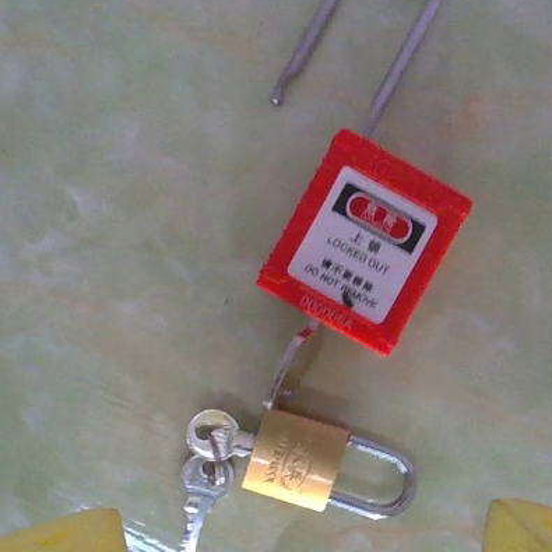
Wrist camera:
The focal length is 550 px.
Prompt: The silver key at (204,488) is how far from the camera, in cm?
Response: Estimated at 15.9 cm.

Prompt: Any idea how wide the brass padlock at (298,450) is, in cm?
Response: Approximately 2.4 cm.

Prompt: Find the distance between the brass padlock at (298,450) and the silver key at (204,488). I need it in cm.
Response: My estimate is 3.2 cm.

